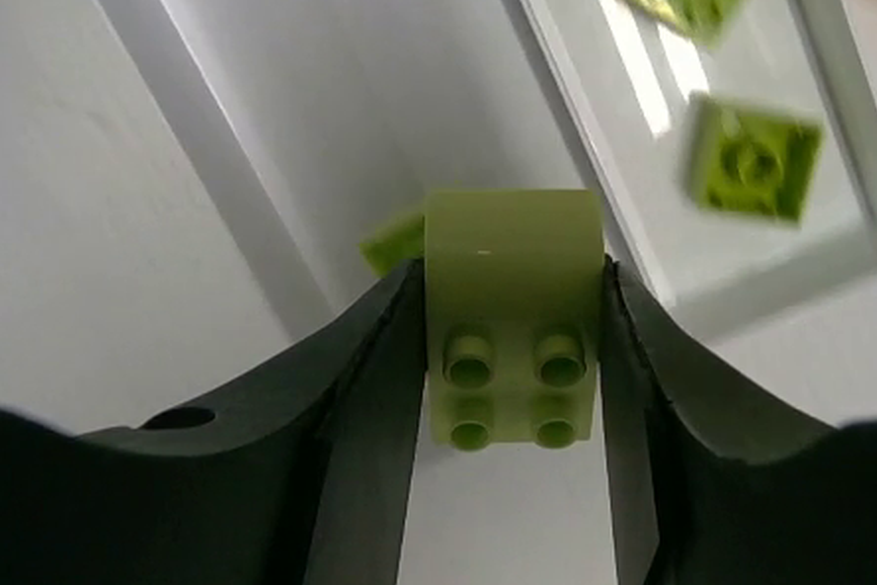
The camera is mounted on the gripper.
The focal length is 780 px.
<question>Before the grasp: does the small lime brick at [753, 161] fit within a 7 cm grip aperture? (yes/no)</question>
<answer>yes</answer>
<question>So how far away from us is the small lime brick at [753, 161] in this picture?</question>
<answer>23.4 cm</answer>
